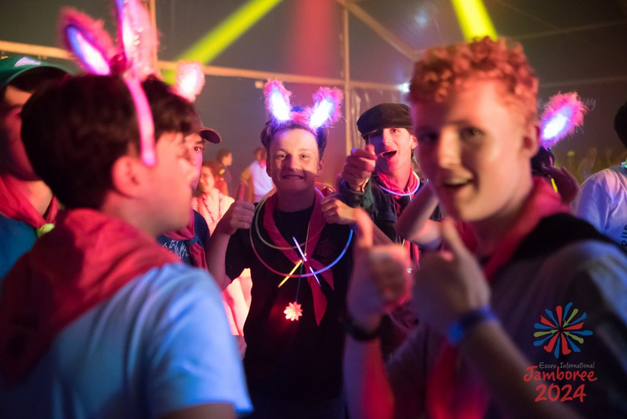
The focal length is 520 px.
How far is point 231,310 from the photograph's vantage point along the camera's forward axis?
115 inches

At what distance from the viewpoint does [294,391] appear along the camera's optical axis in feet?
7.32

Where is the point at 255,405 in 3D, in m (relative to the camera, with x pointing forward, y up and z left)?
(2.30, -0.87, 0.26)

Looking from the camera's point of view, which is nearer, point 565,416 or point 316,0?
point 565,416

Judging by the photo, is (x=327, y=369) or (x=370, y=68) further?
(x=370, y=68)

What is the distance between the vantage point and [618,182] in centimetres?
285

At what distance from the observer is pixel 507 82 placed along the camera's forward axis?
3.71ft

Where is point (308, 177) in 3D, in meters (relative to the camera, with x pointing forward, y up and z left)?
(2.53, 0.16, 0.03)

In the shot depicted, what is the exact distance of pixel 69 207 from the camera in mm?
1146

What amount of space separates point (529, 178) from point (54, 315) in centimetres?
103

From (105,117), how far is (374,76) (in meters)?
8.94

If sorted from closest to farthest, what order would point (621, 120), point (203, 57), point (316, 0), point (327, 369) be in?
point (327, 369) → point (621, 120) → point (203, 57) → point (316, 0)

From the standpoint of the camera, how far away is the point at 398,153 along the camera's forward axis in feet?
10.1

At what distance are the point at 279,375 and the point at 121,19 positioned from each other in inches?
61.9

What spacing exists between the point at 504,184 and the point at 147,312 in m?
0.76

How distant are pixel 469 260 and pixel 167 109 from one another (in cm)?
72

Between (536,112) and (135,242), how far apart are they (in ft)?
3.01

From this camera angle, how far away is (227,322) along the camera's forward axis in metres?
1.00

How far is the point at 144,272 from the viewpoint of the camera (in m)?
0.96

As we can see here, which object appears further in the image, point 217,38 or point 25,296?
point 217,38

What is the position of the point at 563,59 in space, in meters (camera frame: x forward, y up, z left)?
(9.03, 2.62, -4.35)

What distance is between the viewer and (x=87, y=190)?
3.61 feet

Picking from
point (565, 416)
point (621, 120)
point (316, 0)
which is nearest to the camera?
point (565, 416)
